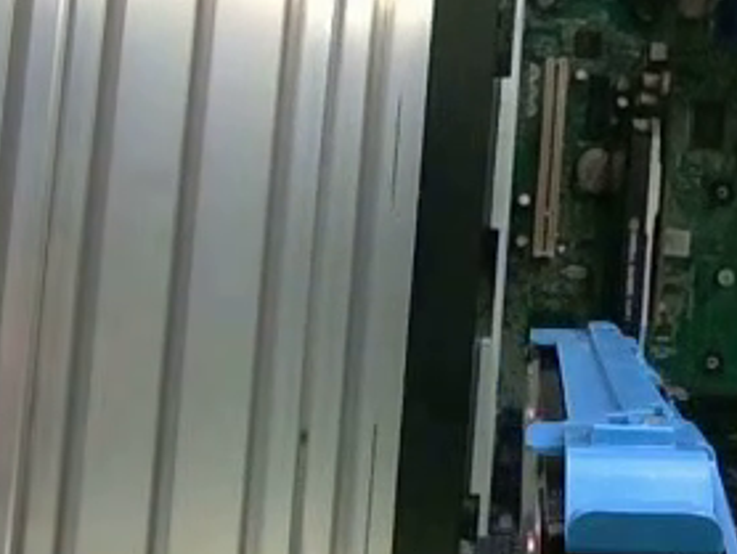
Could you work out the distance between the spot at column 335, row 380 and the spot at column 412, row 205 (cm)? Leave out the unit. 8.5
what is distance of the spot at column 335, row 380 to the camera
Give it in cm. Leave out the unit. 48.2
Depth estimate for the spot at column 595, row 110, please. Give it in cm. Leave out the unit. 44.1
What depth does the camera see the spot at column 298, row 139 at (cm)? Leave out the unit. 48.1
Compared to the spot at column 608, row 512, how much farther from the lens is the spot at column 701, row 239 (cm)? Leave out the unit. 32.6
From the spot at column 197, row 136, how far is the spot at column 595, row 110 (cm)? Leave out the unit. 17.8
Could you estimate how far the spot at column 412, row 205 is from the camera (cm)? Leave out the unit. 47.7
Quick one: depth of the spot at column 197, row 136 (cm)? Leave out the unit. 48.6
